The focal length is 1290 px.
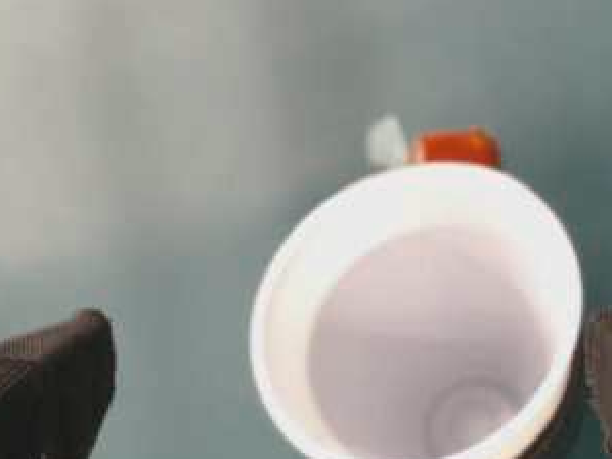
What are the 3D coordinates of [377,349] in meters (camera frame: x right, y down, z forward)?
(0.019, 0.032, 0.338)

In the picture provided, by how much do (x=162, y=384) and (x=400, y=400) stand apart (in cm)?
8.7

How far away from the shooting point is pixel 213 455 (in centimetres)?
39.2

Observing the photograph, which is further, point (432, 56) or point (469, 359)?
point (432, 56)

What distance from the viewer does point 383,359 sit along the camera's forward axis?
340mm

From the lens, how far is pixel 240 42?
1.427 ft

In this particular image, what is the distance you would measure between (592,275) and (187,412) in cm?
13.1

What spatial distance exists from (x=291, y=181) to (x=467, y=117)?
5.9cm

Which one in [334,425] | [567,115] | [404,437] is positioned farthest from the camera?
[567,115]

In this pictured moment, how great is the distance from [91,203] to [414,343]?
0.135 metres

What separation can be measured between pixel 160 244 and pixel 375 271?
0.366 ft

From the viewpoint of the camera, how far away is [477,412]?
374mm

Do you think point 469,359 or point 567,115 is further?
point 567,115

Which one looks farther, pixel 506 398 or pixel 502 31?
pixel 502 31

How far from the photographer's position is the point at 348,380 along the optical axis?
0.329 m

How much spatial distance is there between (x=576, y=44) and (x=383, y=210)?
12.5 centimetres

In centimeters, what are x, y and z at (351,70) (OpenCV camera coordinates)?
(1.5, -5.1, 42.2)

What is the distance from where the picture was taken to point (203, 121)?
42.9 cm

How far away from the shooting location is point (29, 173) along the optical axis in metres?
0.438

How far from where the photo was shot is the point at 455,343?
0.352 m

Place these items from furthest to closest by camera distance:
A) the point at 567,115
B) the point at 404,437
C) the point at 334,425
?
1. the point at 567,115
2. the point at 404,437
3. the point at 334,425

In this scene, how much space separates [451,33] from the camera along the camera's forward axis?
41.8 centimetres

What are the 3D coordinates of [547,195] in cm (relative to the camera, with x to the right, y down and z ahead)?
(7.4, -1.0, 39.4)
